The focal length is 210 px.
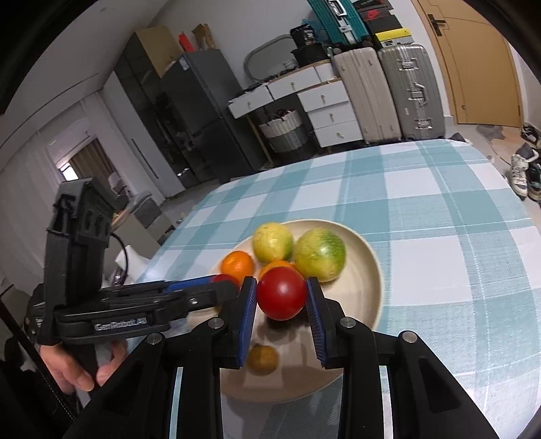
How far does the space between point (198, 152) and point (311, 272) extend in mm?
2646

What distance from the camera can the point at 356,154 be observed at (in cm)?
40.0

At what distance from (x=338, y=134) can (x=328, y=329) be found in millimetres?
1857

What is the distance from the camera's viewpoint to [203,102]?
164.1 cm

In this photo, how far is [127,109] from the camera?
207.7cm

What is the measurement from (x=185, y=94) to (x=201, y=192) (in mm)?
1333

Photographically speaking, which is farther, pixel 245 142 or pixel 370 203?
pixel 245 142

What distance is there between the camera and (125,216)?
1030 mm

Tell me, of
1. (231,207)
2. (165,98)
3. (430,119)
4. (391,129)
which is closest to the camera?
(231,207)

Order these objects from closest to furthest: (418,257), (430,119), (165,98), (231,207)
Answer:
1. (418,257)
2. (231,207)
3. (430,119)
4. (165,98)

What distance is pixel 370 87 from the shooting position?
120.4 cm

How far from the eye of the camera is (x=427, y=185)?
238mm

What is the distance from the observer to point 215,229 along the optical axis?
1.349ft

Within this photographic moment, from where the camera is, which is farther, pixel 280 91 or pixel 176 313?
pixel 280 91

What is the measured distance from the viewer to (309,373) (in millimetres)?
135

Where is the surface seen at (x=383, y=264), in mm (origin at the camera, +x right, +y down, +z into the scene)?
(104, 31, 191)

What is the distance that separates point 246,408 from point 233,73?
8.247 ft

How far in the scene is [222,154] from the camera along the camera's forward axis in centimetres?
209.0

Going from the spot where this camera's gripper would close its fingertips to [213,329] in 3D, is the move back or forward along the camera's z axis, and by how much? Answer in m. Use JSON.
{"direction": "back", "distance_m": 0.061}

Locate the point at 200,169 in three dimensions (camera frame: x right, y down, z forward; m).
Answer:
(-1.087, -0.876, 2.565)

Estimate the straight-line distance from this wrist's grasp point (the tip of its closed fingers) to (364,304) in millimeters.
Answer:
83

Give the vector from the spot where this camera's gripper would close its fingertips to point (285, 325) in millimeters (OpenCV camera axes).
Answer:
(4, 51, 55)

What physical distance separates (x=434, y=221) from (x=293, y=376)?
0.219m

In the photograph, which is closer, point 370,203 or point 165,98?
point 370,203

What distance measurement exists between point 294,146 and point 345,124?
1.733 feet

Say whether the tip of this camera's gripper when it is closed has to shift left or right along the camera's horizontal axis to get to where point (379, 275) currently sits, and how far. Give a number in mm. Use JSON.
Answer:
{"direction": "right", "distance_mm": 81}

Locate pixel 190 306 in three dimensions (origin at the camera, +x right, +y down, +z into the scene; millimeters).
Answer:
(-80, 65, 165)
